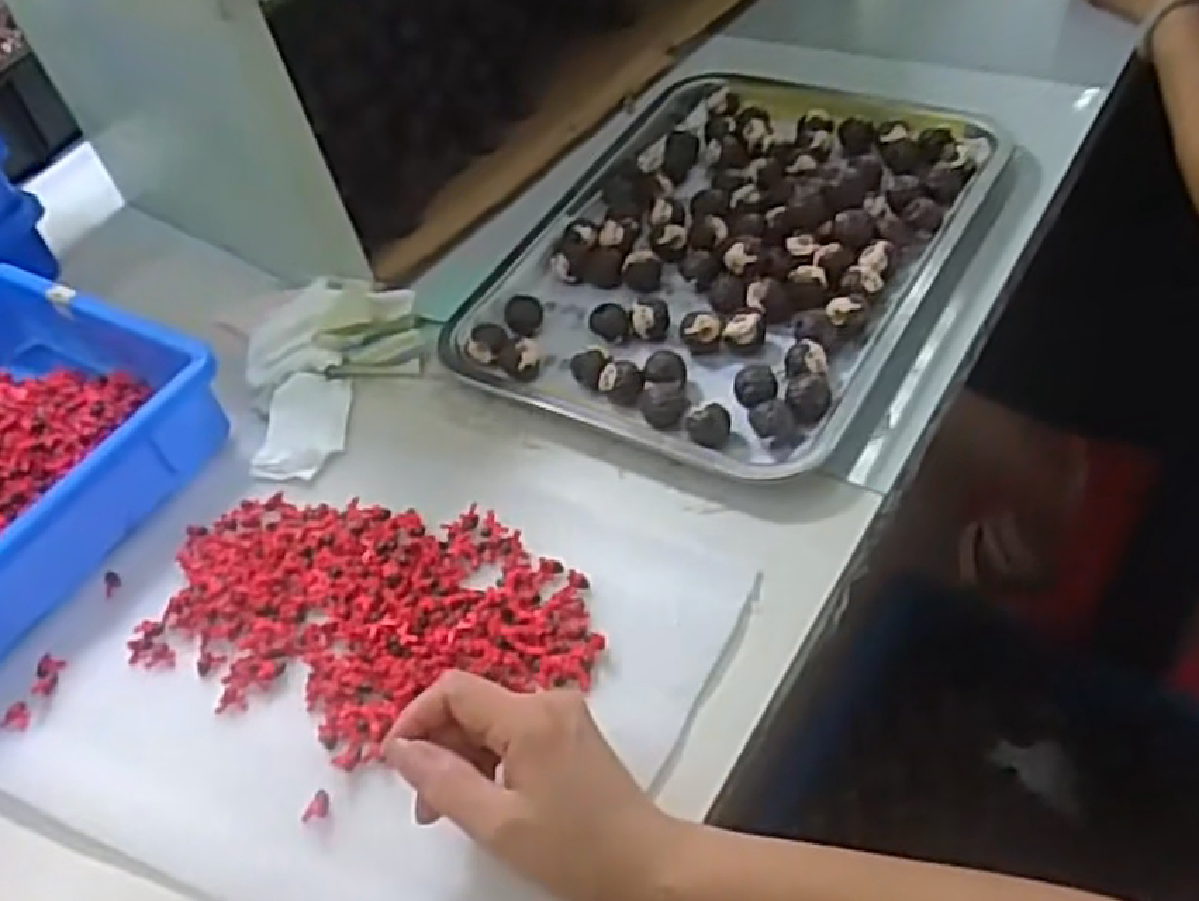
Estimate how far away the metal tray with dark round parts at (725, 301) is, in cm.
68.7
